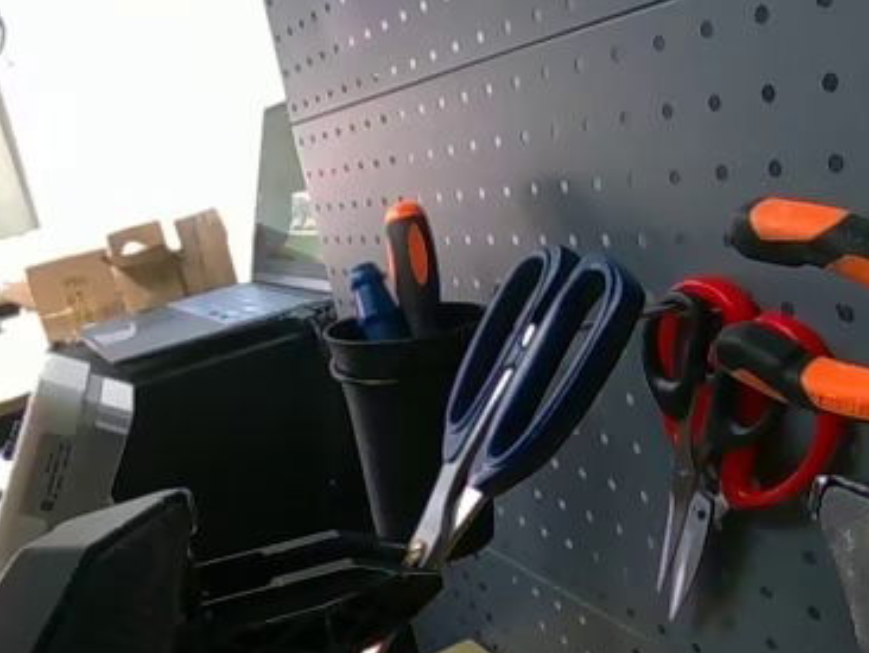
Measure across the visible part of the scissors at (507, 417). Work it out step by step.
True span ≈ 10.5 cm
Edges: (425, 568), (596, 255)
Apparent span = sqrt((596 - 425)^2 + (568 - 255)^2) = 357 px
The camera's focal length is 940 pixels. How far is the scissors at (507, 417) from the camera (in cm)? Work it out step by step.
Distance = focal length * true span / apparent span = 940 * 10.5 / 357 = 27.6 cm
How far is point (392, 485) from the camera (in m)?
0.443
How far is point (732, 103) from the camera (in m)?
0.308
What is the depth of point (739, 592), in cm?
39.0
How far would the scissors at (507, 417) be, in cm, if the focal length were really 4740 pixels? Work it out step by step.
Distance = focal length * true span / apparent span = 4740 * 10.5 / 357 = 139.4 cm
